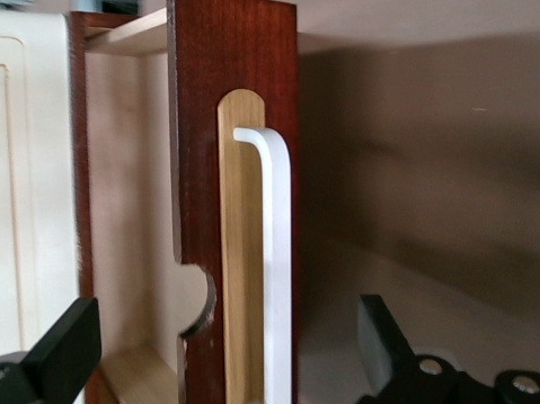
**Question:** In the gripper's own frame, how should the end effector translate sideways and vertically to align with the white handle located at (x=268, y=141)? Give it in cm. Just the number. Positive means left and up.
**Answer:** -2, 4

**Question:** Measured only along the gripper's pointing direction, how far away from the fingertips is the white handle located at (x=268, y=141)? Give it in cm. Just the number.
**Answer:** 5

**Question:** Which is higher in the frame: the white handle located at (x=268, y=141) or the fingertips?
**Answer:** the white handle located at (x=268, y=141)

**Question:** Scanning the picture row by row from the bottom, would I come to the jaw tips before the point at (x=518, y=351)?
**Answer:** no

